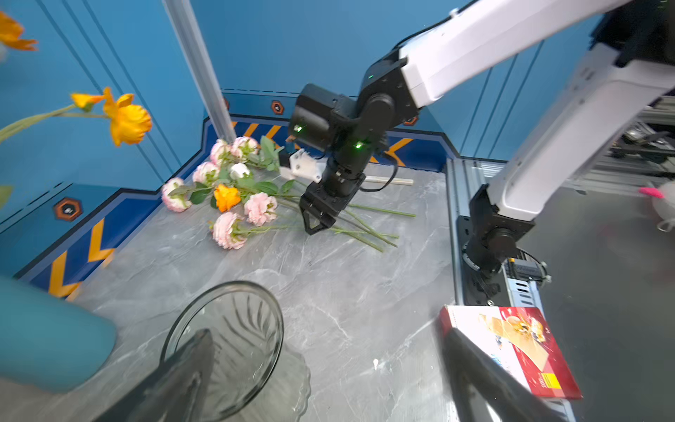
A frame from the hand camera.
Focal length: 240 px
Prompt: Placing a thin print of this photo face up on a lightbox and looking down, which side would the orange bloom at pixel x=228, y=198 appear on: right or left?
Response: Left.

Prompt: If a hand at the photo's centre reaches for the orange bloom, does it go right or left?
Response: Left.

